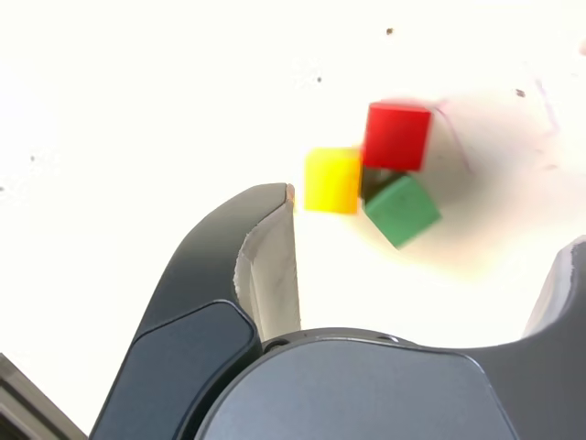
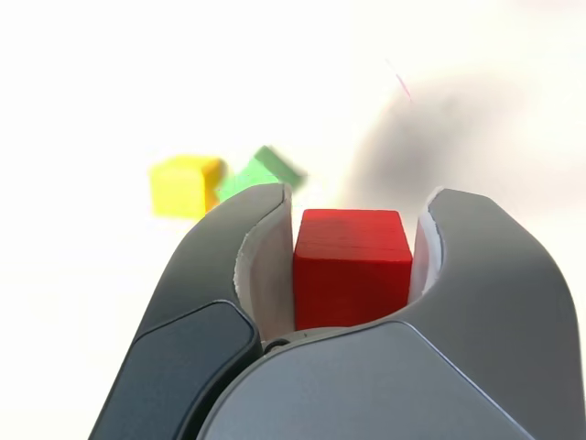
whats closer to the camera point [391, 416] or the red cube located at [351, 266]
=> point [391, 416]
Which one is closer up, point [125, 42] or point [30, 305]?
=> point [125, 42]
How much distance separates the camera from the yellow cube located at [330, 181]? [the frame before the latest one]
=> 10.0 inches
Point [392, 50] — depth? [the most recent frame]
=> 9.2 inches
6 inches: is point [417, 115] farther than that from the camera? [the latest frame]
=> yep
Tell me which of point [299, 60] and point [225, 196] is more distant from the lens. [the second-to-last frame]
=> point [225, 196]
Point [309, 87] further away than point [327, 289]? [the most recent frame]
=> yep
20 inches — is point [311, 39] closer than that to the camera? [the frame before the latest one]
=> yep
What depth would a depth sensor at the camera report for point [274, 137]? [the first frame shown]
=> 11.4 inches
